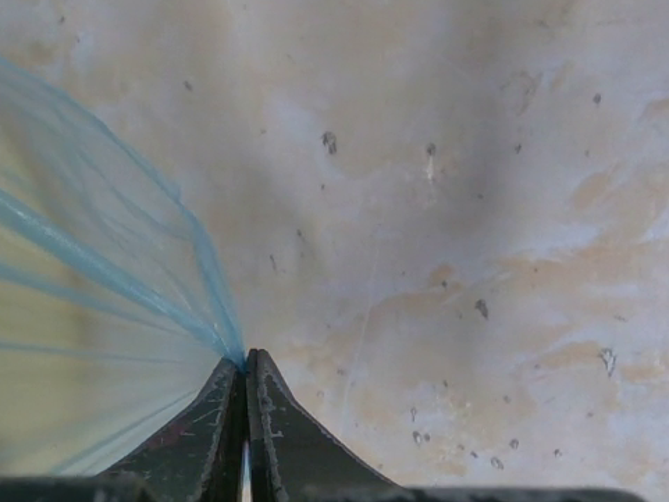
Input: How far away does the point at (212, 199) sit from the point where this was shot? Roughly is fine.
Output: 172 mm
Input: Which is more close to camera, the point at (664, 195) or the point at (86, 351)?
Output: The point at (664, 195)
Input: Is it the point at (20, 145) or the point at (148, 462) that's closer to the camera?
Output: The point at (148, 462)
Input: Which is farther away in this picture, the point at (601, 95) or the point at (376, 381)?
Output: The point at (376, 381)
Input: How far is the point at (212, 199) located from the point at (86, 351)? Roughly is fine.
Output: 74 mm
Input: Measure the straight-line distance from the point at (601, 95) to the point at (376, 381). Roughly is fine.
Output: 88 mm
